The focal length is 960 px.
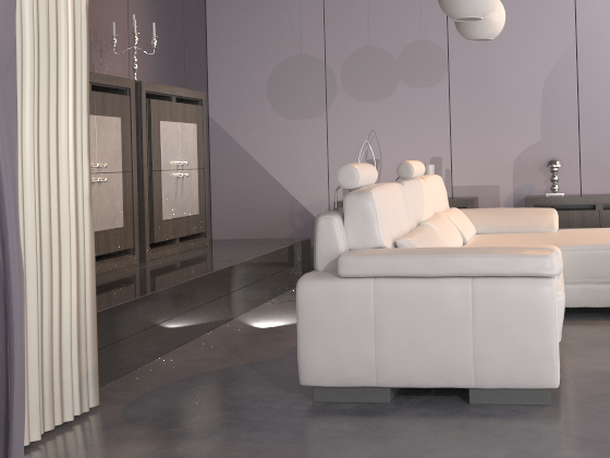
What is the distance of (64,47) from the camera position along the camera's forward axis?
3336 mm

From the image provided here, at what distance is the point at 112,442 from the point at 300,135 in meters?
4.88

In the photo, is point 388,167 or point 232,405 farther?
point 388,167

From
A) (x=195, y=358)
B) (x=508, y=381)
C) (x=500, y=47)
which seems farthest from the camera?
(x=500, y=47)

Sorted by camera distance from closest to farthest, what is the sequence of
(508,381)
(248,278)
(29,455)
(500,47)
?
(29,455) → (508,381) → (248,278) → (500,47)

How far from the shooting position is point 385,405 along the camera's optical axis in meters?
3.47

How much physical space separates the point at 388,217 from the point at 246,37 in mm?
4396

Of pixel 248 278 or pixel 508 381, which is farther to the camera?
pixel 248 278

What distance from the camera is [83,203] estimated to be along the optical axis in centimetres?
348

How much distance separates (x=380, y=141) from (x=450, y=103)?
0.64 metres

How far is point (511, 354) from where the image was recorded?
11.0ft

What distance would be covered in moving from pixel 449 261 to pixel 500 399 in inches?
20.4

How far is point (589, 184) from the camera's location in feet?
23.9

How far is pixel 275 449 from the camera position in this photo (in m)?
3.02

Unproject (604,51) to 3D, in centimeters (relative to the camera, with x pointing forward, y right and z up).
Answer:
(717, 230, 135)

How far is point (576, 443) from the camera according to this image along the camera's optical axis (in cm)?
291

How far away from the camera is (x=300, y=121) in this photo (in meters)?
7.82

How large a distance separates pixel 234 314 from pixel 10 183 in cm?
290

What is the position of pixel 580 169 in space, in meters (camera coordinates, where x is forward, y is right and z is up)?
(7.31, 2.13, 0.45)

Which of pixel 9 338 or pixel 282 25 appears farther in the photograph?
pixel 282 25

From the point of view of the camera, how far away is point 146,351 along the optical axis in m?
4.40

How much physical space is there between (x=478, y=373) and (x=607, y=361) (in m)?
0.90

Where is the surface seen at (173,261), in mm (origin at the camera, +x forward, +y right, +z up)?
(5857, -772, -185)
